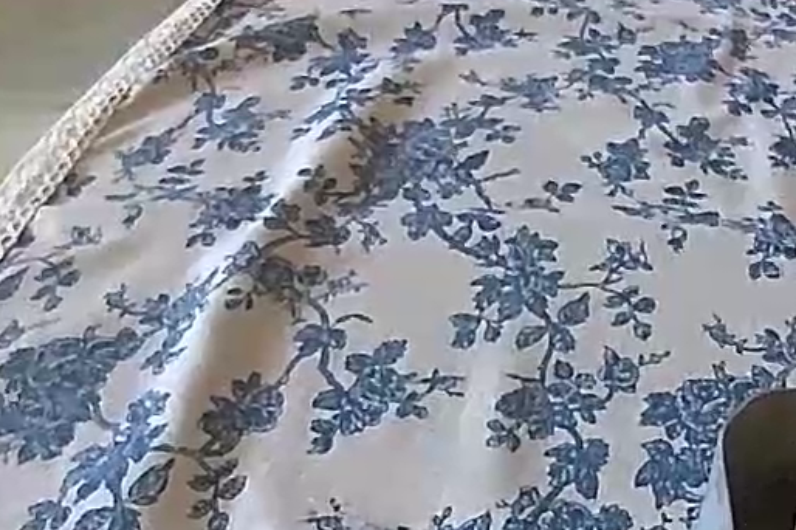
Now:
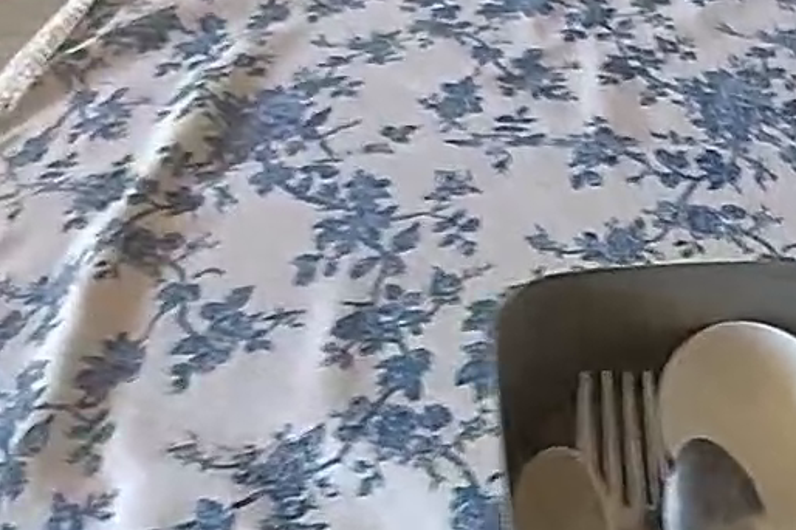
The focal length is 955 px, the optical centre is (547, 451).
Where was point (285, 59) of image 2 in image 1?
[434, 91]
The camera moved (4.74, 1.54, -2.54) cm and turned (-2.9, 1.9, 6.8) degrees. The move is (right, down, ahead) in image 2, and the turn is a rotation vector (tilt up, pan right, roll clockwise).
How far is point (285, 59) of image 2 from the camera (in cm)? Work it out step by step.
In image 1: (434, 91)
Lens distortion: too large to triangulate
Depth by eye: about 48.2 cm
